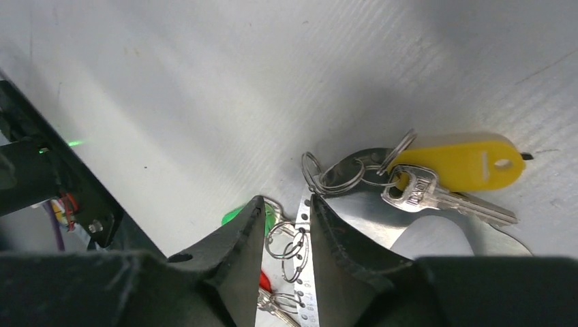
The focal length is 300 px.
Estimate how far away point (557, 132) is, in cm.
10.2
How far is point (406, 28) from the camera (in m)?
0.113
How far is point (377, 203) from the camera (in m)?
0.141
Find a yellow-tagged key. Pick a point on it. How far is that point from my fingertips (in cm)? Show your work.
Where the fingertips would meet: pixel (286, 201), depth ≈ 14.9 cm
Yellow-tagged key: pixel (474, 159), depth ≈ 11.4 cm
Ahead = object depth - fingertip depth = 11.4 - 14.9 = -3.5 cm
Right of the fingertips ≈ 7.3 cm
Down from the fingertips ≈ -2.0 cm
Straight-line distance = sqrt(ahead^2 + right^2 + down^2) = sqrt((-3.5)^2 + 7.3^2 + (-2.0)^2) = 8.3 cm
